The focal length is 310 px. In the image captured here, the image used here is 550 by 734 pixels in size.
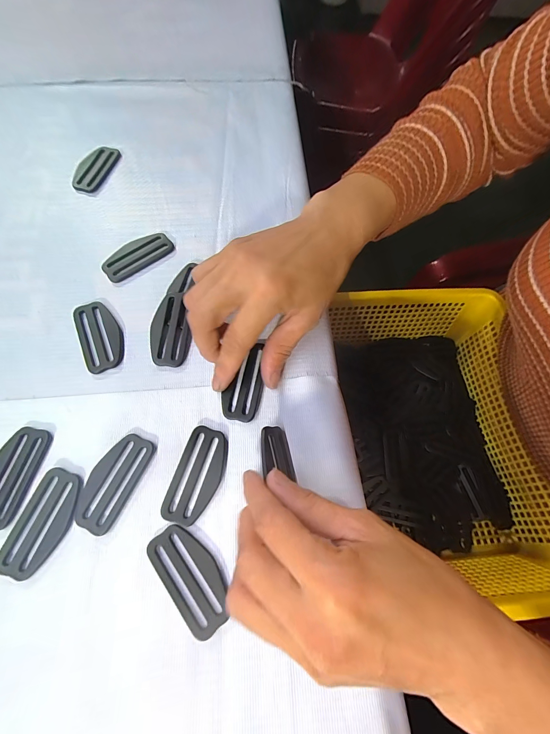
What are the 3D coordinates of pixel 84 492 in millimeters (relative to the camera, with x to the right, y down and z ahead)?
(-118, 78, 195)

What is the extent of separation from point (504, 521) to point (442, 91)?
409mm

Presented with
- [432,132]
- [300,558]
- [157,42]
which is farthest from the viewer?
[157,42]

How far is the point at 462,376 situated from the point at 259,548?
360 mm

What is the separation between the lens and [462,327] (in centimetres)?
40.4

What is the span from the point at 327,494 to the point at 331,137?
2.940 feet

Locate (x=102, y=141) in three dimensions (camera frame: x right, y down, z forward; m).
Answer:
(-0.173, -0.226, 0.314)

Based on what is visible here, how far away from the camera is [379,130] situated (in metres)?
0.828

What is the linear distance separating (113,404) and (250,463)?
0.104 meters

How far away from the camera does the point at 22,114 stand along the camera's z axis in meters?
0.320

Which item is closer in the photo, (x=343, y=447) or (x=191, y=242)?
(x=343, y=447)

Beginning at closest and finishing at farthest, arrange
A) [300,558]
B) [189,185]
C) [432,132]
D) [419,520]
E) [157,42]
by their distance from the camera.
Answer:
[300,558], [432,132], [189,185], [419,520], [157,42]

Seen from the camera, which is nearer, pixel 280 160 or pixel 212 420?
pixel 212 420

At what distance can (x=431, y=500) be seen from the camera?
13.57 inches

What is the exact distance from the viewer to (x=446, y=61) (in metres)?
0.676

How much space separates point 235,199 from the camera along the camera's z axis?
296 millimetres

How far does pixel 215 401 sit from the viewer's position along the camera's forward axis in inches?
8.70

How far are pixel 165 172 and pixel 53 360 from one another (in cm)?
20.8

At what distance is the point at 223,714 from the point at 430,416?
321 mm

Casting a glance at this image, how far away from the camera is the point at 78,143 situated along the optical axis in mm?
314

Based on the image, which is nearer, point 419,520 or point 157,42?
point 419,520

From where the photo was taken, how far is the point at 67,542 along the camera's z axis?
186mm

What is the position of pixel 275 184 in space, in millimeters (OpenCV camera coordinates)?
(0, -178, 307)
